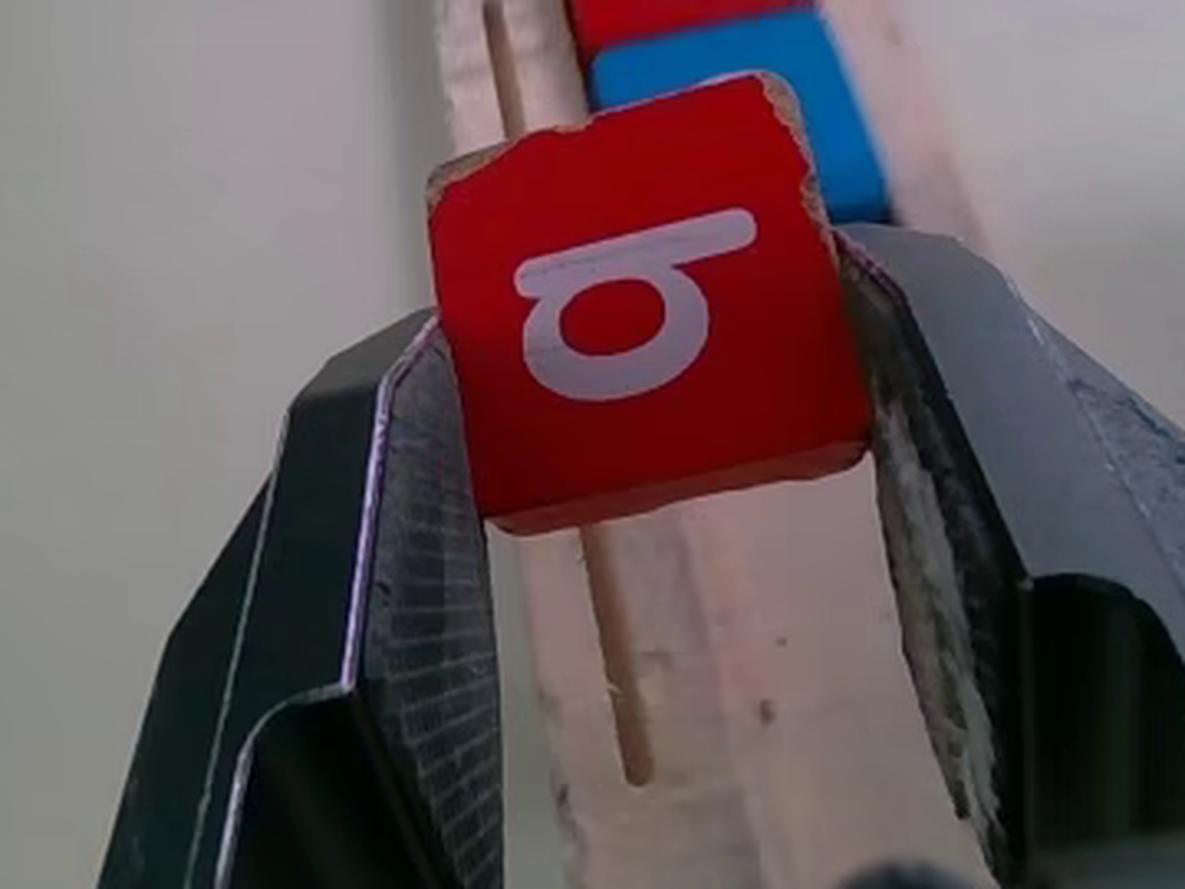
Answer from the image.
The physical width of the red block at [633, 265] comes out to 3.0 centimetres.
Between the blue block at [788, 44] and the red block at [633, 265], the more distant from the lens is the blue block.
